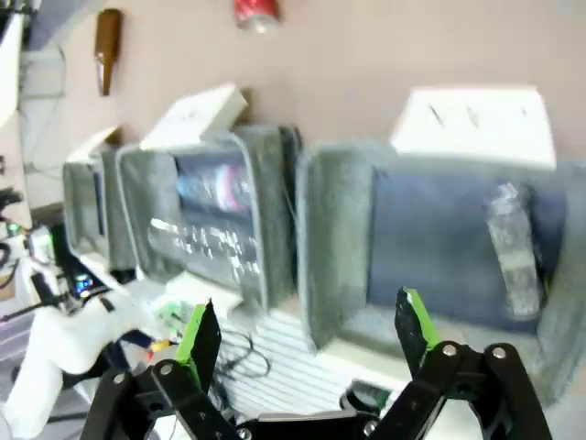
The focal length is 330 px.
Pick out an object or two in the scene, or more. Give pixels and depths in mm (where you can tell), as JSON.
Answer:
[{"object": "red can", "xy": [255, 12]}, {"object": "CAN basket", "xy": [330, 229], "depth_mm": 307}, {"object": "silver-grey can", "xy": [513, 247], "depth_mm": 241}]

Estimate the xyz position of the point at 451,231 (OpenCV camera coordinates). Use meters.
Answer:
(0.155, 0.002, 0.287)

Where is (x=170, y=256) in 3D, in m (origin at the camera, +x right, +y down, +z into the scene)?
(-0.184, 0.043, 0.512)

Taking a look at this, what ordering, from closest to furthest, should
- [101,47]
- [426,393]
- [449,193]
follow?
[426,393] < [449,193] < [101,47]

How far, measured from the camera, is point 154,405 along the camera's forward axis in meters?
0.10

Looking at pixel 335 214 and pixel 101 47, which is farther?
pixel 101 47

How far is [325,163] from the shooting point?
0.879 ft

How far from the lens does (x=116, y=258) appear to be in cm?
54.2

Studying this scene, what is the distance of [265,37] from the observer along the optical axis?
0.37 meters

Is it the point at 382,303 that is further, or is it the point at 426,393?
the point at 382,303

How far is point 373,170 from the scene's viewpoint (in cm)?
31.3

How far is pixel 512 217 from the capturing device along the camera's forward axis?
23.6 centimetres

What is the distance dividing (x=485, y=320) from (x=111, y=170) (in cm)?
56.2

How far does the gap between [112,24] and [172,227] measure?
43.2 centimetres

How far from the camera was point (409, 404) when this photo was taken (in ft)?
0.25

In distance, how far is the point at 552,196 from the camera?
0.724ft

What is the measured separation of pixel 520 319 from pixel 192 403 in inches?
11.96
